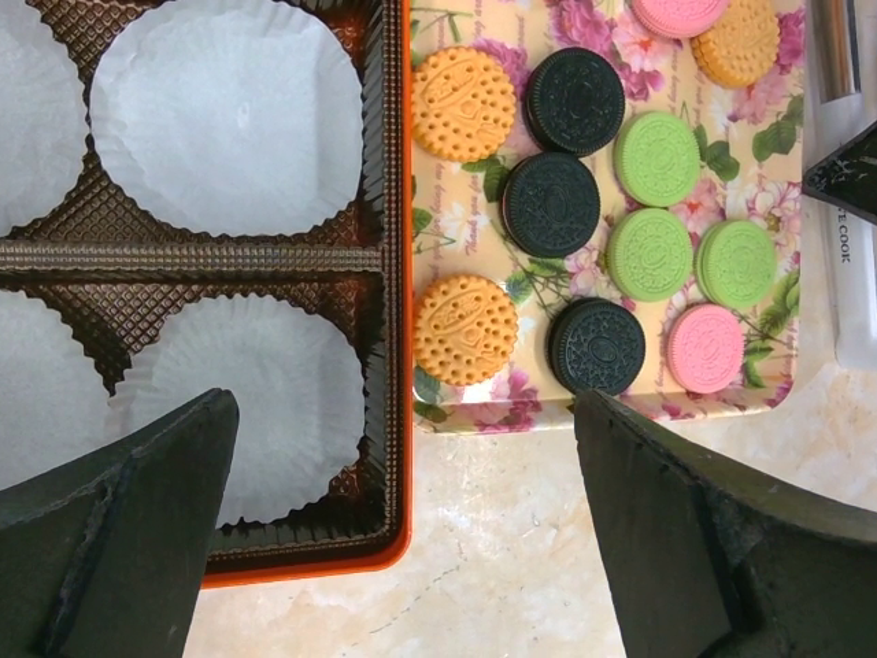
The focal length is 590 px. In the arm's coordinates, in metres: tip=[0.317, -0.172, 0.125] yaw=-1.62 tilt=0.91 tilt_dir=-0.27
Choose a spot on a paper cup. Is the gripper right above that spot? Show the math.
Paper cup: at (245, 346)
Where the gripper would land: (339, 379)
Error right in the image: about -0.037 m
Error up in the image: about 0.013 m
Image right, in the arm's axes = (cos(yaw), sin(yaw)) = (cos(-1.62), sin(-1.62)) = (-0.049, -0.999)
Image up, in the arm's axes = (-sin(yaw), cos(yaw)) = (0.999, -0.049)
Move = error right * image right + error up * image up = -0.037 * (-0.049, -0.999) + 0.013 * (0.999, -0.049) = (0.015, 0.036) m
Goal = tip + move = (0.317, -0.172) + (0.015, 0.036) = (0.332, -0.136) m
Length of the move = sqrt(0.015^2 + 0.036^2) = 0.039 m
Lined up (within 0.02 m)? 0.039 >= 0.02, so no
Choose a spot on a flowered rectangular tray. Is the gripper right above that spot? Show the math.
Flowered rectangular tray: at (746, 122)
Where the gripper would land: (339, 379)
Error right in the image: about 0.210 m
Error up in the image: about 0.126 m
Image right, in the arm's axes = (cos(yaw), sin(yaw)) = (cos(-1.62), sin(-1.62)) = (-0.049, -0.999)
Image up, in the arm's axes = (-sin(yaw), cos(yaw)) = (0.999, -0.049)
Move = error right * image right + error up * image up = 0.210 * (-0.049, -0.999) + 0.126 * (0.999, -0.049) = (0.116, -0.216) m
Goal = tip + move = (0.317, -0.172) + (0.116, -0.216) = (0.433, -0.388) m
Length of the move = sqrt(0.116^2 + (-0.216)^2) = 0.245 m
Lined up (within 0.02 m)? 0.245 >= 0.02, so no
